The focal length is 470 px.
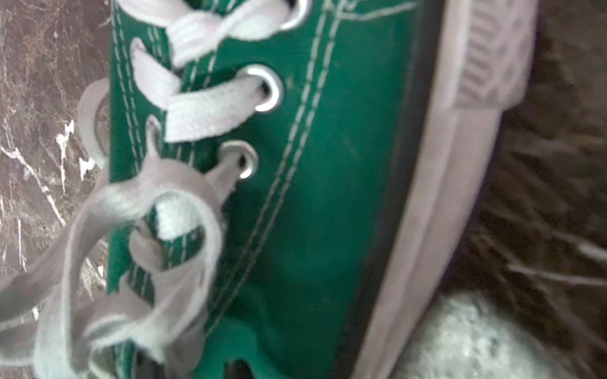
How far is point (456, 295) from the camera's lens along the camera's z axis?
0.113 meters

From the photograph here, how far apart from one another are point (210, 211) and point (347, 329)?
0.111ft

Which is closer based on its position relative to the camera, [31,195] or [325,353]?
[325,353]

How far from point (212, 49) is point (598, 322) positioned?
8.0cm

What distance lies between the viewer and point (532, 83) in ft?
0.306

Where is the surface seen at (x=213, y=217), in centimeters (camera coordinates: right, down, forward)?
(-1.8, 0.5, 9.1)

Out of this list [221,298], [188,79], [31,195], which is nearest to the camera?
[188,79]

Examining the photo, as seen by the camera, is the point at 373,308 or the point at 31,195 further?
the point at 31,195

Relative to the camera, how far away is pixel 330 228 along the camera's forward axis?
0.093m

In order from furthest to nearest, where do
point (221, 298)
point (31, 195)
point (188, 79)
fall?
point (31, 195), point (221, 298), point (188, 79)

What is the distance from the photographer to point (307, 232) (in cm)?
9.6

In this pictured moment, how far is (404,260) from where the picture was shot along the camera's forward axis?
9.2 centimetres

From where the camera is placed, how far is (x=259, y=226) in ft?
0.340

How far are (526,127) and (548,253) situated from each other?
0.022 m

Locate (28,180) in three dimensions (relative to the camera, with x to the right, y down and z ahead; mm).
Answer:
(-178, -4, 275)

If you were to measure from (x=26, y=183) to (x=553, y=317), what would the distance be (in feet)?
0.951

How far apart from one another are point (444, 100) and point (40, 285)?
8.5cm

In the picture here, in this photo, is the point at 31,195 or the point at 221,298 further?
the point at 31,195

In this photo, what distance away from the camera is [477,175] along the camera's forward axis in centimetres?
9.0

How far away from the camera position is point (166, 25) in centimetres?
8.8

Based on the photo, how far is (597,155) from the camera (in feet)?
0.298

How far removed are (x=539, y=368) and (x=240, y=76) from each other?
76 mm

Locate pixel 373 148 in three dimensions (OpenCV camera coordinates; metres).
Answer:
(0.011, -0.007, 0.084)
